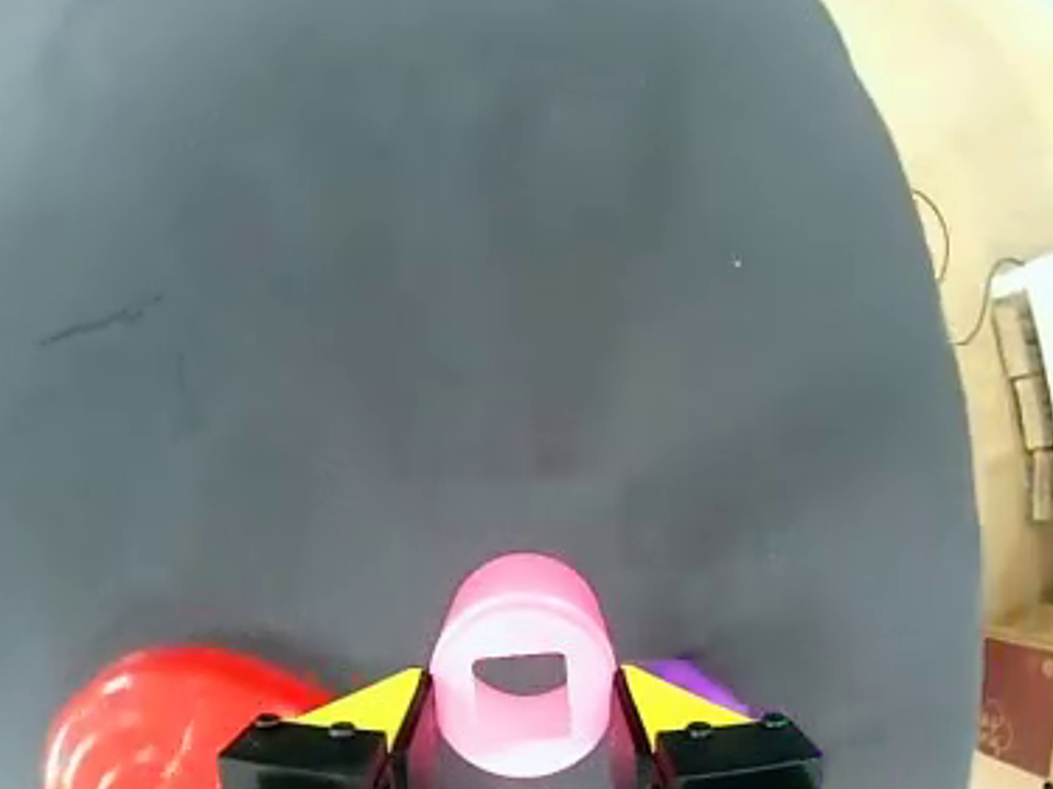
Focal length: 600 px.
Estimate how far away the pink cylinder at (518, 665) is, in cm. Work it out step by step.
True span ≈ 3.6 cm
Edges: (431, 665), (613, 665)
Apparent span = 613 − 431 = 182 px
Distance from the camera = focal length × true span ÷ apparent span = 600 × 3.6 ÷ 182 = 11.9 cm
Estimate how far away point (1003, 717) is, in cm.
95.6
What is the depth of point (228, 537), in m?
0.189
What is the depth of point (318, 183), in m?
0.196
